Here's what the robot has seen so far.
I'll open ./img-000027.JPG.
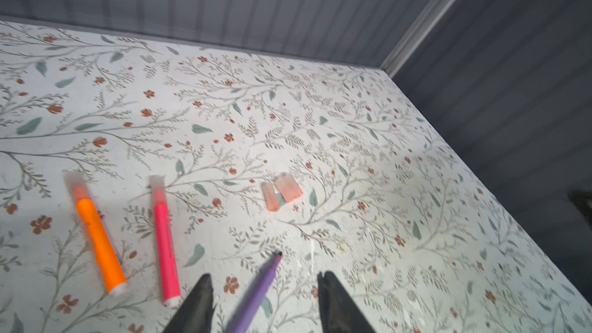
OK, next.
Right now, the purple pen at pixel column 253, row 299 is 7.0 inches from the gripper tips.
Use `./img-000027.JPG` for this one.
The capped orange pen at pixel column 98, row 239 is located 8.3 inches from the end effector's fingertips.
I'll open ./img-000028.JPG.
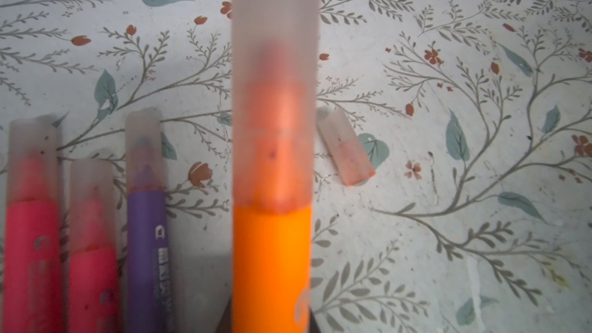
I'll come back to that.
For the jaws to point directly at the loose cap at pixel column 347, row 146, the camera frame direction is up.
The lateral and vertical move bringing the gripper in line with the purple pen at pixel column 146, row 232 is 1.8 inches left and 0.8 inches up.
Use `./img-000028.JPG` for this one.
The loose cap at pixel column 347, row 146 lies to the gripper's right.
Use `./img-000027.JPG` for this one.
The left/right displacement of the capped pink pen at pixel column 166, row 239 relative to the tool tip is 4.1 inches left.
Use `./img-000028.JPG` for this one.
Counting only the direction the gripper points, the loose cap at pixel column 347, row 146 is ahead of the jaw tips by 1.9 inches.
